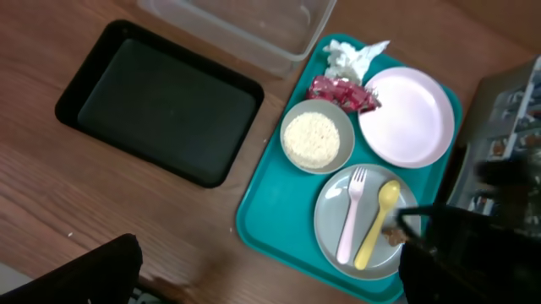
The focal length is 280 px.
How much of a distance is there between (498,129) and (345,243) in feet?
1.030

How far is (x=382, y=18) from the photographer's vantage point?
21.39 inches

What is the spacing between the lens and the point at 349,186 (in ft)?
1.532

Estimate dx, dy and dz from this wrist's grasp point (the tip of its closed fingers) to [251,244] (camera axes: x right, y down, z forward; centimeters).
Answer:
(-3.0, 10.8, 32.9)

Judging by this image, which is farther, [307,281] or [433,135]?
[433,135]

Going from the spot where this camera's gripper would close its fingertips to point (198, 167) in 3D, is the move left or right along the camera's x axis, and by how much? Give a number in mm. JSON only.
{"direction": "left", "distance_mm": 118}

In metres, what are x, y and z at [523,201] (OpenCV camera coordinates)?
(0.229, 0.044, 0.247)

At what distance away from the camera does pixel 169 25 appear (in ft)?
1.561

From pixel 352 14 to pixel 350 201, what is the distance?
0.361 metres

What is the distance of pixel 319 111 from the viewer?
1.523 ft

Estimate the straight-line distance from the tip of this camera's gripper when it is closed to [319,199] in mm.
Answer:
361

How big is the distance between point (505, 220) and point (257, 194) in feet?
1.021

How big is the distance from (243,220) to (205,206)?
0.065 metres

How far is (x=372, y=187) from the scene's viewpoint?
47.5 cm

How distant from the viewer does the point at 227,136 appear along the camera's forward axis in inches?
18.11

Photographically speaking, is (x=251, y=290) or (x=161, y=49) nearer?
(x=251, y=290)

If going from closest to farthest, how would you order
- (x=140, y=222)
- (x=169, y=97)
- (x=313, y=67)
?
(x=140, y=222) → (x=169, y=97) → (x=313, y=67)

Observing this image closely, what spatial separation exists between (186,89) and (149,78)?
6.3cm

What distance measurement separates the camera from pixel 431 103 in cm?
51.2

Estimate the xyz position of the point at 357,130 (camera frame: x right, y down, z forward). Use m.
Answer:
(0.155, -0.040, 0.491)

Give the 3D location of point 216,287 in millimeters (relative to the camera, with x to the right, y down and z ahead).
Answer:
(-84, 208, 423)

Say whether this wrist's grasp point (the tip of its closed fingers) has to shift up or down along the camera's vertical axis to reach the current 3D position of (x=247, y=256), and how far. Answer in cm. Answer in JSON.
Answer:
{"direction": "down", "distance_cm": 13.1}

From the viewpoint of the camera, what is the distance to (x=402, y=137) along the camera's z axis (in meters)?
0.498

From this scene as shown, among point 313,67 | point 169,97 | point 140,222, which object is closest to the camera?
point 140,222

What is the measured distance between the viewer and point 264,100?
48.1 centimetres

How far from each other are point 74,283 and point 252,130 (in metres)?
0.411

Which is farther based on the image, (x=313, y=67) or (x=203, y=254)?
(x=313, y=67)
